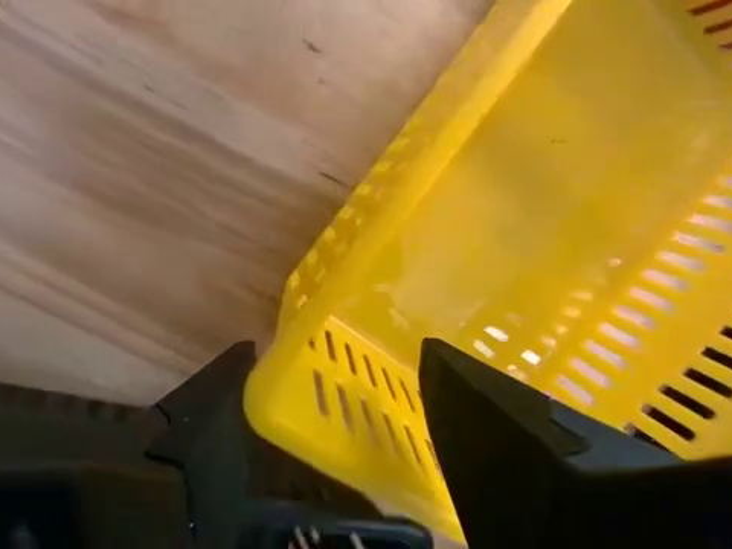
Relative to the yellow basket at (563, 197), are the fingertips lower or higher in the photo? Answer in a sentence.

In the photo, the fingertips appear lower than the yellow basket at (563, 197).

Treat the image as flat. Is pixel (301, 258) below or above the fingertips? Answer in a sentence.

In the image, pixel (301, 258) is above the fingertips.

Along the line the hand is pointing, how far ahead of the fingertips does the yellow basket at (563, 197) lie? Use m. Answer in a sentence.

The yellow basket at (563, 197) lies ahead of the gripper tips, along the gripper axis, by 0.048 meters.

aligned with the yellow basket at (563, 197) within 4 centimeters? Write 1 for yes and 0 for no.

0

